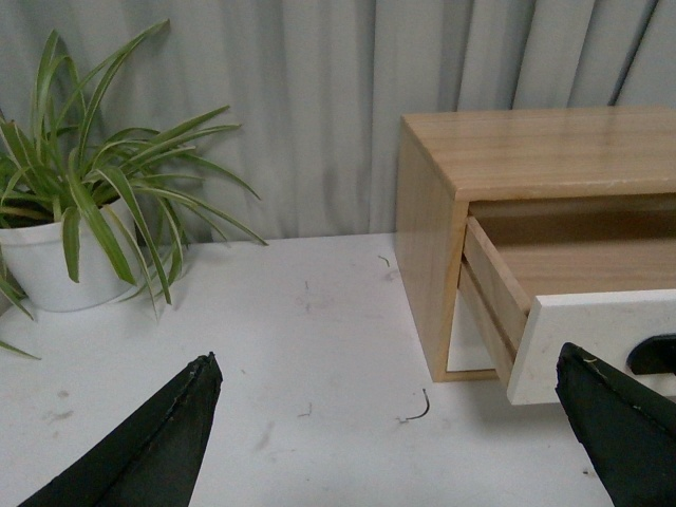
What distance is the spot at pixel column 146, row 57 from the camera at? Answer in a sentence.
The spot at pixel column 146, row 57 is at a depth of 53.5 centimeters.
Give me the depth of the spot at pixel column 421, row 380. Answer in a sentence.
The spot at pixel column 421, row 380 sits 42.0 centimeters from the camera.
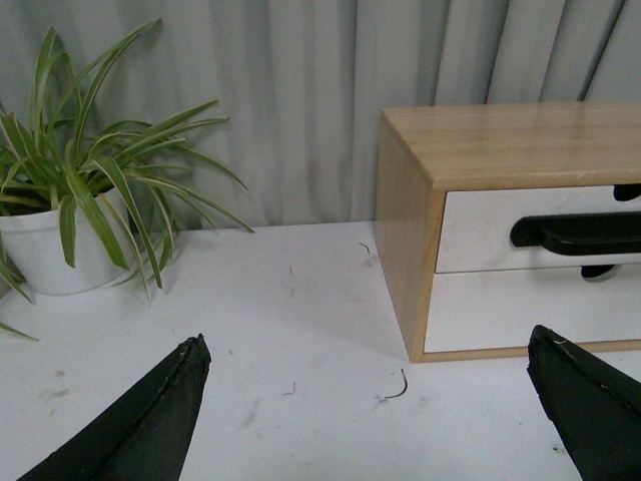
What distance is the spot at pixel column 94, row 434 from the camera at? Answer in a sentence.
The spot at pixel column 94, row 434 is at a depth of 6.7 centimeters.
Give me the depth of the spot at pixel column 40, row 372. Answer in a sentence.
The spot at pixel column 40, row 372 sits 42.2 centimeters from the camera.
